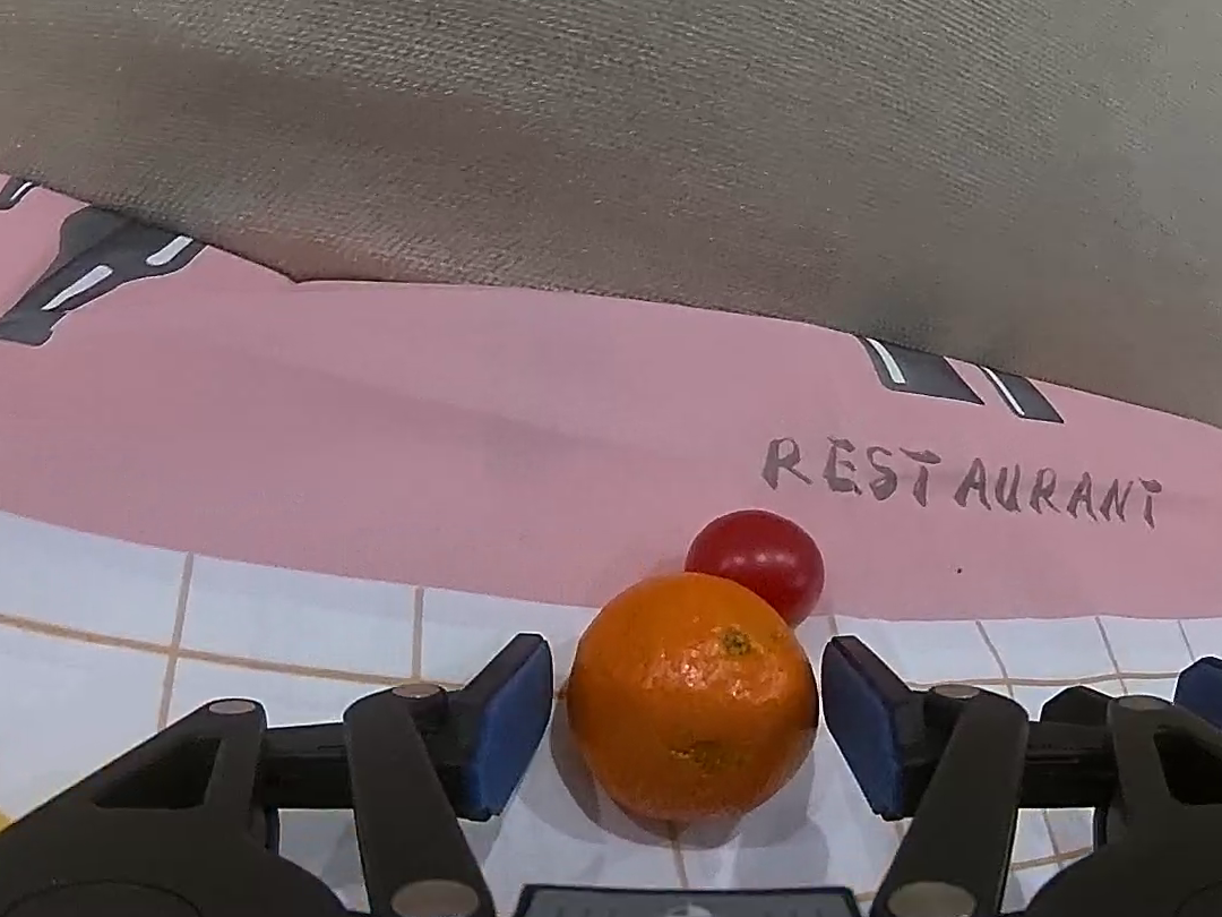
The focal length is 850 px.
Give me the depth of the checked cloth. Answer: 13.2 centimetres
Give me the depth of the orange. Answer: 13.3 centimetres
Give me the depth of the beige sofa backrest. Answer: 22.8 centimetres
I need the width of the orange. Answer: 4.4 centimetres
